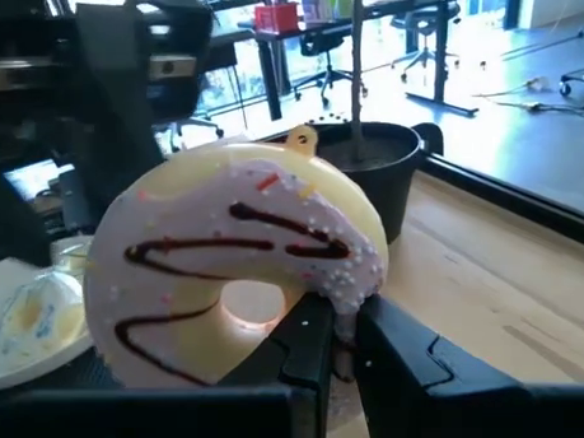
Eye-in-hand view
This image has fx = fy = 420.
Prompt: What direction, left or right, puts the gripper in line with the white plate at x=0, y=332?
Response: Left.

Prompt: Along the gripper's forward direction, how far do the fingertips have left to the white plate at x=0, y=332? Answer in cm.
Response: 22.0 cm.

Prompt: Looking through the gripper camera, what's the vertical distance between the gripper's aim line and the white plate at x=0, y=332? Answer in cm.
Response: Down: 16.2 cm.

